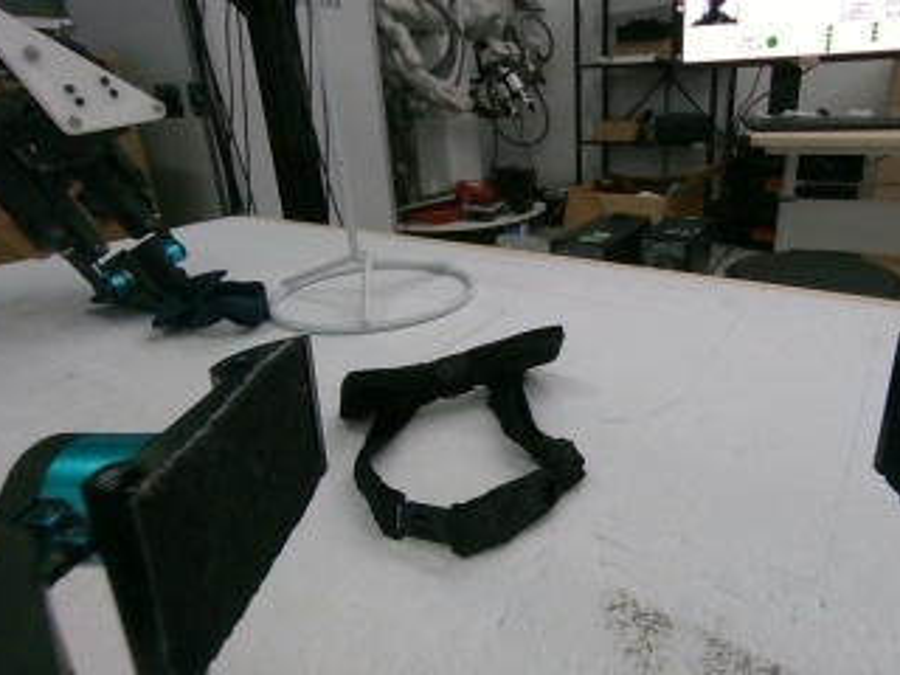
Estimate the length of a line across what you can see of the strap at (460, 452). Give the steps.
Real size ≈ 6.9 cm
Edges: (355, 477), (544, 433)
Apparent size = sqrt((544 - 355)^2 + (477 - 433)^2) = 194 px
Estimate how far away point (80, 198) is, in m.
0.385
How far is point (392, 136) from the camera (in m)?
3.129
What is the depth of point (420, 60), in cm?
277.7
